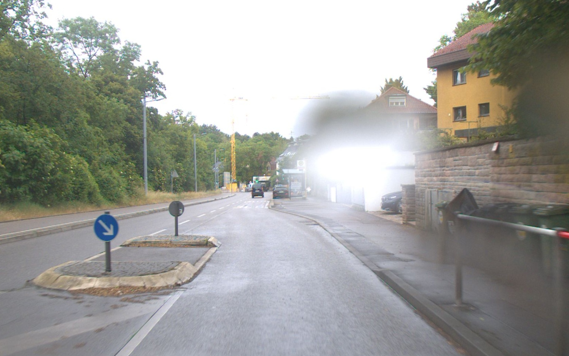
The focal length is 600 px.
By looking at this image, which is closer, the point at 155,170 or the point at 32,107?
the point at 32,107

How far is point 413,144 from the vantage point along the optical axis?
31089mm

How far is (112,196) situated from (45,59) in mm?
9196

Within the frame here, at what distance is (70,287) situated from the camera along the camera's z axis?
8.63m

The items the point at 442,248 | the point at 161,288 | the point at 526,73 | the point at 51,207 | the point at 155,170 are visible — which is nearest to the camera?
the point at 161,288

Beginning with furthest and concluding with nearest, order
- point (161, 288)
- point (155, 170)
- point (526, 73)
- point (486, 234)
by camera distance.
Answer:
point (155, 170) > point (486, 234) > point (526, 73) > point (161, 288)

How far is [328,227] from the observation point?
68.5ft

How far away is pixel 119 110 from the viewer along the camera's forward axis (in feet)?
176

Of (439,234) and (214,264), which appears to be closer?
(214,264)

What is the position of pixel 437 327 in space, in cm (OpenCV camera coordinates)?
(165, 152, 635)

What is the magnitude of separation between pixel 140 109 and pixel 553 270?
57.5 meters

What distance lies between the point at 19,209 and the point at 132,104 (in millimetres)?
36847

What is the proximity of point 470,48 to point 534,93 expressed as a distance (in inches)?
113

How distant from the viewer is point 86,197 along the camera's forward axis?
3419 centimetres

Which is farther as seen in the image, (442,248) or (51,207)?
(51,207)

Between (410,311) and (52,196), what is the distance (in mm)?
25818

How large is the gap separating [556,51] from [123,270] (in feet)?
23.8

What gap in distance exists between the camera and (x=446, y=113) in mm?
44474

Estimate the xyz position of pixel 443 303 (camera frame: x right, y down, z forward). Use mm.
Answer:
(1890, 1417, 7027)

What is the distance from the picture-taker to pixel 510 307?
6798 mm

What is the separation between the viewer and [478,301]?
7.13 meters

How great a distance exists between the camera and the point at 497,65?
10.6 metres

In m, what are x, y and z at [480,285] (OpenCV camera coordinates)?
(2.75, 1.44, 8.29)
